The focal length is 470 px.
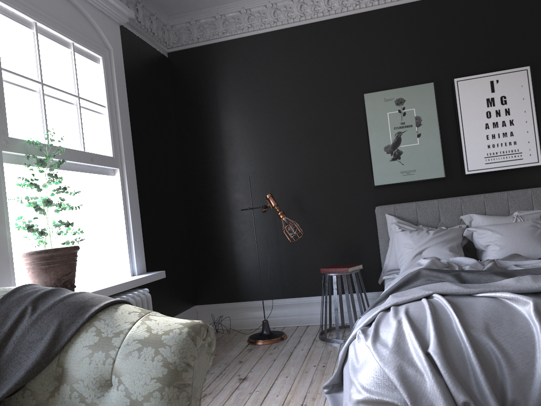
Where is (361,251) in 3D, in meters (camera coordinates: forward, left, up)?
(5.39, -1.05, -0.45)

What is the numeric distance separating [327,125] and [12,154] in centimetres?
342

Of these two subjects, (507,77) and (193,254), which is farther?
(193,254)

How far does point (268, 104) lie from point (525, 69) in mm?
2805

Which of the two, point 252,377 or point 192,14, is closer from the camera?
point 252,377

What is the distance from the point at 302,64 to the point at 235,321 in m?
3.18

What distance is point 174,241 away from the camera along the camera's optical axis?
5.47 meters

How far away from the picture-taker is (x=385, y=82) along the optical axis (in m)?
5.32

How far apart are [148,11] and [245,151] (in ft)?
6.36

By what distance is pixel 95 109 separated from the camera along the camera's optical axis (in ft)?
13.3

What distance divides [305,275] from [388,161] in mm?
1624

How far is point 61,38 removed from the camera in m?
3.69

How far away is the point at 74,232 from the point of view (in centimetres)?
328

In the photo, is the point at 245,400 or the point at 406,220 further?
the point at 406,220

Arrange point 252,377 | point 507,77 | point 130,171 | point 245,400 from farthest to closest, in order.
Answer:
point 507,77 > point 130,171 > point 252,377 > point 245,400

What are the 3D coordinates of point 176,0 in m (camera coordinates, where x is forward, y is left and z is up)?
(5.39, 1.08, 2.43)

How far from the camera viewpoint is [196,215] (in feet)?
19.2

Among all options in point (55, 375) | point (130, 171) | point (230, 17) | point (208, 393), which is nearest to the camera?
point (55, 375)

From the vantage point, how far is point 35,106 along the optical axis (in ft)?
10.9

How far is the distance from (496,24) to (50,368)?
17.5 ft

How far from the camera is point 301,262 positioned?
5.55m

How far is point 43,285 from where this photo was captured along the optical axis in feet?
9.97

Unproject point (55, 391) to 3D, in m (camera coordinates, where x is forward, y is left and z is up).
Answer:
(1.60, 0.73, -0.61)
